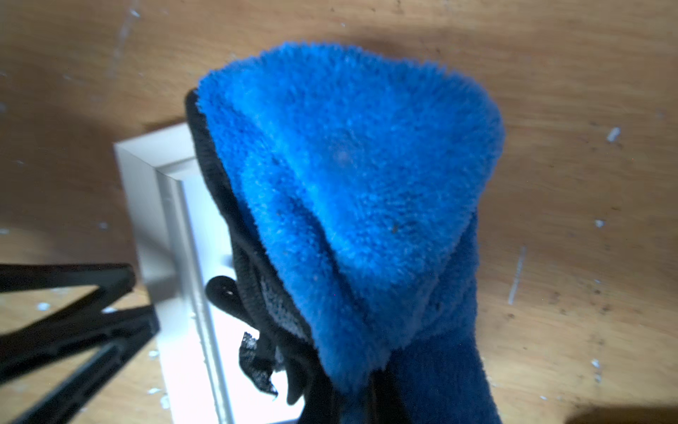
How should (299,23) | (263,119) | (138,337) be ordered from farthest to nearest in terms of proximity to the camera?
1. (299,23)
2. (138,337)
3. (263,119)

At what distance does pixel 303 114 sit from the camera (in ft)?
0.217

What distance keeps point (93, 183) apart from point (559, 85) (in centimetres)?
28.5

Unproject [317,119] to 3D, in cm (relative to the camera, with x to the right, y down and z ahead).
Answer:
(-0.6, -2.4, 6.6)

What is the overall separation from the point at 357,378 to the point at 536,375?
0.437 ft

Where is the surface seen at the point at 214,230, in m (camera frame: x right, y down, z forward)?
(-0.076, 0.011, 0.145)

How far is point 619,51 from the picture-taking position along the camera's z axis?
4.99 inches

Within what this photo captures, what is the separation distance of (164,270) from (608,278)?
0.834 ft

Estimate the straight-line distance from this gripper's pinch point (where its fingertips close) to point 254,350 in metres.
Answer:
0.062

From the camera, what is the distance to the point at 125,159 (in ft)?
0.491

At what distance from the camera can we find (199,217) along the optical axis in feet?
0.479

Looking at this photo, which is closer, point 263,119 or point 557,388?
point 263,119

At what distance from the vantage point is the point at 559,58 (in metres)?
0.129

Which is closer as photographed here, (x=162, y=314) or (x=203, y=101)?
(x=203, y=101)

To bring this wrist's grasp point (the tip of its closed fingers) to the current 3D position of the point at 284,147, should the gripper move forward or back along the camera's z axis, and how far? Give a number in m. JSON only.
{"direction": "back", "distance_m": 0.028}

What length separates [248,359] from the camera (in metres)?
0.132

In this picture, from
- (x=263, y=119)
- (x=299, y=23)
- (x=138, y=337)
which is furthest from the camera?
(x=299, y=23)

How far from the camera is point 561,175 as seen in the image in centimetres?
13.0

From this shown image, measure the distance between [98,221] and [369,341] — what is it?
0.188 meters

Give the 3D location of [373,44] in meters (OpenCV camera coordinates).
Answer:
(0.021, -0.091, 0.138)

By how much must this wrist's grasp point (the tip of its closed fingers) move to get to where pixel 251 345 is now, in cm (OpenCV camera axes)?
(-4.8, 1.9, 3.6)

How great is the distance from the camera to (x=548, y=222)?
0.131m

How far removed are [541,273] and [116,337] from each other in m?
0.218

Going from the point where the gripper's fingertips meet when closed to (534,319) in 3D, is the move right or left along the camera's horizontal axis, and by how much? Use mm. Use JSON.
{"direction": "right", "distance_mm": 109}

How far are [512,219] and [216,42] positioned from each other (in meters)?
0.200

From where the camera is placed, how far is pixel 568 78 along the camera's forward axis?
12.9cm

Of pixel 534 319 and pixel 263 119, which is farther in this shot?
pixel 534 319
